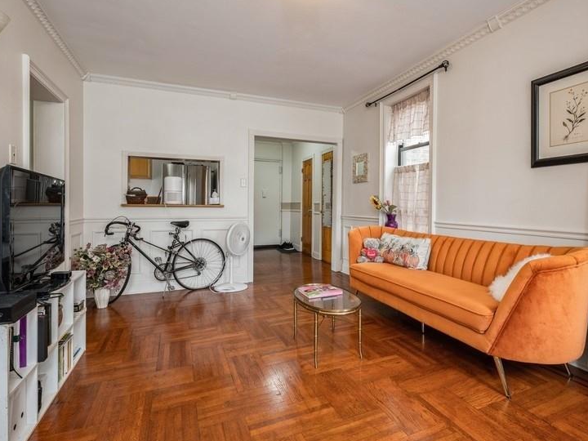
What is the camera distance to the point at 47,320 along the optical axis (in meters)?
1.72

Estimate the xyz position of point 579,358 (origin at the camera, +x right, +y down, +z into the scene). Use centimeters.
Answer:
(184, 89, 202)

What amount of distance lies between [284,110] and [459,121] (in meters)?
2.45

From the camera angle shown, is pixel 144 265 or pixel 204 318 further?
pixel 144 265

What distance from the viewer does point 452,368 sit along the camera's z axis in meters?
2.11

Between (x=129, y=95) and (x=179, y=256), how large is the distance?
2.01m

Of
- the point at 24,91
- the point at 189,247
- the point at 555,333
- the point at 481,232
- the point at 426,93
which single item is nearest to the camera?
the point at 555,333

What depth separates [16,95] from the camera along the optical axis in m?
2.24

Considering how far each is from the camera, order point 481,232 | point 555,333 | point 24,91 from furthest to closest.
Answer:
point 481,232 → point 24,91 → point 555,333

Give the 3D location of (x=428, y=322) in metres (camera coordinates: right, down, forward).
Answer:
(0.97, 0.74, 2.30)

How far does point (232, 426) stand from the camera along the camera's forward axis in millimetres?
1572

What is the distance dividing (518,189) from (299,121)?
308 centimetres

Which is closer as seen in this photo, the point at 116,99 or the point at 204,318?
the point at 204,318

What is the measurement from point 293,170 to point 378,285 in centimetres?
533

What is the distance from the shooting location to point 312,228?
6606mm

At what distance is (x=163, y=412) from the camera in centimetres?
169

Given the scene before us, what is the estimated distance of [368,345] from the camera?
2467mm

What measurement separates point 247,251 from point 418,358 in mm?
2708

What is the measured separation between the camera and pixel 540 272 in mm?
1657

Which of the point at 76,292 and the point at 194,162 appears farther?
the point at 194,162

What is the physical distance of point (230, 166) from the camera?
14.4ft

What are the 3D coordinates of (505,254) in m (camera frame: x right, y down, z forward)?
(1.60, 0.26, 2.40)

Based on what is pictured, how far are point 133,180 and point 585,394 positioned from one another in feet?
14.9
